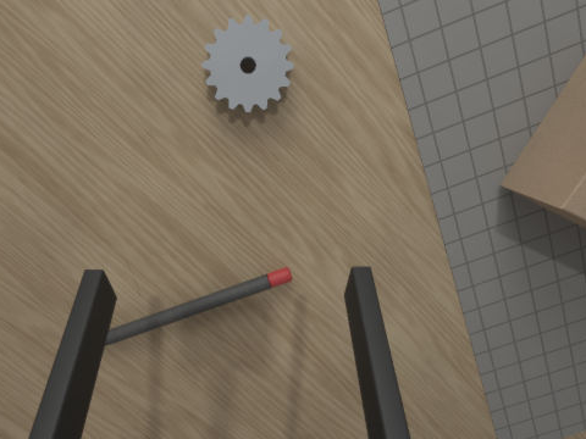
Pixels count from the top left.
1. Please report the distance between the lens and the pen @ column 199, row 305. (in meters) A rough figure will do.
0.25
2. If you stretched a string from point column 435, row 214 straight to point column 408, row 95, how long would it be? (in meters) A rough figure will do.
0.07
3. how far is point column 510, row 278 from the pen @ column 199, row 305 in real life
(in meters) A rough figure will do.
0.20
